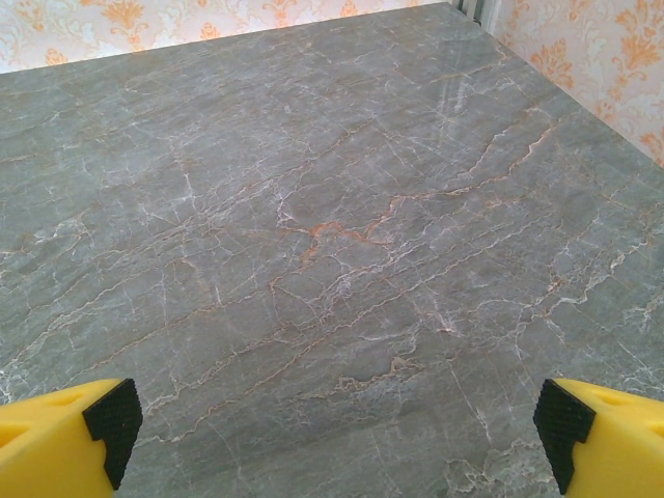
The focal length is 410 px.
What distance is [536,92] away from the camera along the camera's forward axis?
0.980 ft

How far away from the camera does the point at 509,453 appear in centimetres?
14.4

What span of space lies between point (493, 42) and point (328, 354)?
1.059ft

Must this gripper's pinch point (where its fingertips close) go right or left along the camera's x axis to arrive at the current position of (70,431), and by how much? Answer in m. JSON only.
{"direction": "left", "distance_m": 0.048}

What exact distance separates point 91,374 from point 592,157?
0.965 ft

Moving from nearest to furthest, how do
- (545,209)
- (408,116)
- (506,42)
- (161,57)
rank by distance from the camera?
(545,209) → (408,116) → (161,57) → (506,42)

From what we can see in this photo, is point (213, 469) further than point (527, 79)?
No

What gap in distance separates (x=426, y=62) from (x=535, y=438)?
0.947 feet

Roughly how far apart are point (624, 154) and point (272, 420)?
0.843 feet

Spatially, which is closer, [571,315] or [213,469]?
[213,469]

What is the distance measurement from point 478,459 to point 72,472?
127mm

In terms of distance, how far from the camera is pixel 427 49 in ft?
1.145

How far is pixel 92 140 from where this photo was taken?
0.277 m

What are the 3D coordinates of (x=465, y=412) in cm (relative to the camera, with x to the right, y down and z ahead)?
(4.9, 6.4, 15.4)

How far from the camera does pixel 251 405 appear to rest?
0.520 feet

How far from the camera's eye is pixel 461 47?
0.350 meters

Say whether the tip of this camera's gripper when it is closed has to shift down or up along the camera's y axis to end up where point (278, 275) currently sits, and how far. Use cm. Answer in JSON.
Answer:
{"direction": "up", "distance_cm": 2.1}

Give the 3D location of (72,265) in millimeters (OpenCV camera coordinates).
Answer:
(-136, 10, 206)

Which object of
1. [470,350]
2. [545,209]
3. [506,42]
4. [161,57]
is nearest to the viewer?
[470,350]

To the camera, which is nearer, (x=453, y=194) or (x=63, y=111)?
(x=453, y=194)

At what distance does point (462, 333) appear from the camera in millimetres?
176

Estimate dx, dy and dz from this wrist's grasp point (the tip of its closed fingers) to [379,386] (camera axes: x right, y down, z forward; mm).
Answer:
(17, 21, 68)

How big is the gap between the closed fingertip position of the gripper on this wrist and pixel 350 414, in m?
0.069

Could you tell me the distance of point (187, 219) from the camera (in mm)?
225

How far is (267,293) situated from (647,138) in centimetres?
31.2

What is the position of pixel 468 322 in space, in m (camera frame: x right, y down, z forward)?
(0.058, 0.034, 0.179)

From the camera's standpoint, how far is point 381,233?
0.214 m
